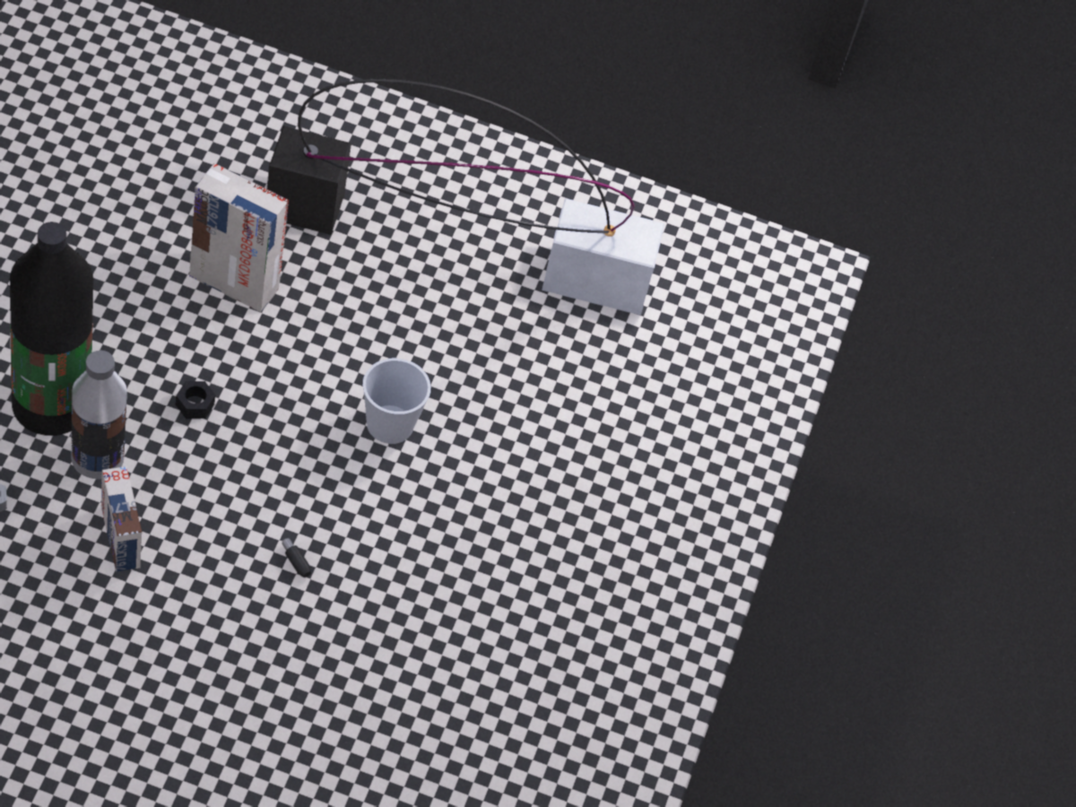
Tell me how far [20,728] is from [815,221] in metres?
1.770

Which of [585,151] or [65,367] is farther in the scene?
[585,151]

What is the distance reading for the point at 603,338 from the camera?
135.86 inches

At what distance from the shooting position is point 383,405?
3.346 meters

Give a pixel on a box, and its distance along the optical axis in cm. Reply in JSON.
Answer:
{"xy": [238, 237], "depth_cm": 331.5}

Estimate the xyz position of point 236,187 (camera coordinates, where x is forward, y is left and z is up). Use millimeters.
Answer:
(3290, 339, 242)

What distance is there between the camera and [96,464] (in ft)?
10.559

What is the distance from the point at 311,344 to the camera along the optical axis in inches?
133.35

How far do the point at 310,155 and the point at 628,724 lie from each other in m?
0.760

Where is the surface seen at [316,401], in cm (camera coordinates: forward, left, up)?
(334.3, 25.2, 0.3)

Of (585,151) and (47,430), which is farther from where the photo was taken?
(585,151)

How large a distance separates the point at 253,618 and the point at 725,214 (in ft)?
2.704

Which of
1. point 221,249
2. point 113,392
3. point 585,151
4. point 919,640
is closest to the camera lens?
point 113,392

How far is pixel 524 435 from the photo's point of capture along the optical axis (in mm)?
3355

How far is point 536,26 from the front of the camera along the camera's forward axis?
4557mm

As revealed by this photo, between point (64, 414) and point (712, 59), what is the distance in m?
1.644

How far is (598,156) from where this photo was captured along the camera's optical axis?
4.422 metres

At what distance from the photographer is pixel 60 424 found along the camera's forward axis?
325.2 centimetres
